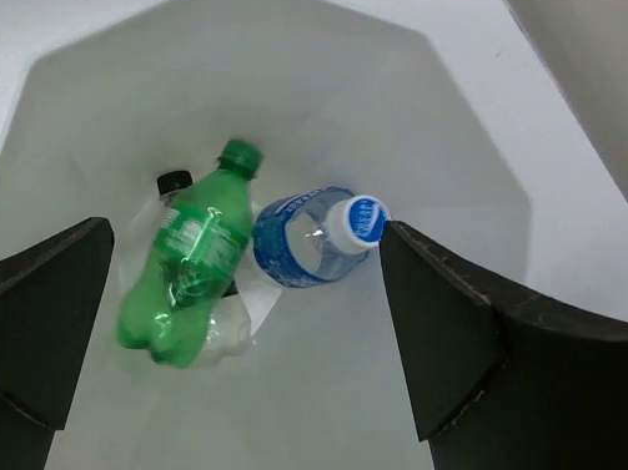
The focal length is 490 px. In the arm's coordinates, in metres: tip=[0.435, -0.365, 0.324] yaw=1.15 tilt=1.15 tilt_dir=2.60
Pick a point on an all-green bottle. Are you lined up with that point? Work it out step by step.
All-green bottle: at (184, 271)
Going straight down, the gripper lands at: (167, 274)
Error right in the picture ≈ 0.005 m
Error up in the picture ≈ -0.002 m
Picture right, in the arm's axes = (cos(yaw), sin(yaw)) = (cos(1.15), sin(1.15)) = (0.408, 0.913)
Picture up, in the arm's axes = (-sin(yaw), cos(yaw)) = (-0.913, 0.408)
Move = error right · picture right + error up · picture up = 0.005 · (0.408, 0.913) + (-0.002) · (-0.913, 0.408) = (0.004, 0.004) m
Target = tip + move = (0.435, -0.365) + (0.004, 0.004) = (0.439, -0.361) m
Length of the move = √(0.004² + 0.004²) = 0.006 m
Lined up (within 0.02 m)? 0.006 < 0.02, so yes
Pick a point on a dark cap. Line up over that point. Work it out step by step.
Dark cap: at (171, 181)
Going straight down, the gripper lands at: (167, 274)
Error right in the picture ≈ -0.001 m
Error up in the picture ≈ 0.082 m
Picture right, in the arm's axes = (cos(yaw), sin(yaw)) = (cos(1.15), sin(1.15)) = (0.408, 0.913)
Picture up, in the arm's axes = (-sin(yaw), cos(yaw)) = (-0.913, 0.408)
Move = error right · picture right + error up · picture up = -0.001 · (0.408, 0.913) + 0.082 · (-0.913, 0.408) = (-0.075, 0.033) m
Target = tip + move = (0.435, -0.365) + (-0.075, 0.033) = (0.360, -0.332) m
Length of the move = √((-0.075)² + 0.033²) = 0.082 m
Lined up before moving (within 0.02 m)? 0.082 ≥ 0.02, so no
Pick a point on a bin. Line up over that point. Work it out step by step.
Bin: at (421, 134)
Going straight down, the gripper lands at: (167, 274)
Error right in the picture ≈ 0.259 m
Error up in the picture ≈ 0.152 m
Picture right, in the arm's axes = (cos(yaw), sin(yaw)) = (cos(1.15), sin(1.15)) = (0.408, 0.913)
Picture up, in the arm's axes = (-sin(yaw), cos(yaw)) = (-0.913, 0.408)
Move = error right · picture right + error up · picture up = 0.259 · (0.408, 0.913) + 0.152 · (-0.913, 0.408) = (-0.033, 0.298) m
Target = tip + move = (0.435, -0.365) + (-0.033, 0.298) = (0.402, -0.067) m
Length of the move = √((-0.033)² + 0.298²) = 0.300 m
Lined up before moving (within 0.02 m)? 0.300 ≥ 0.02, so no
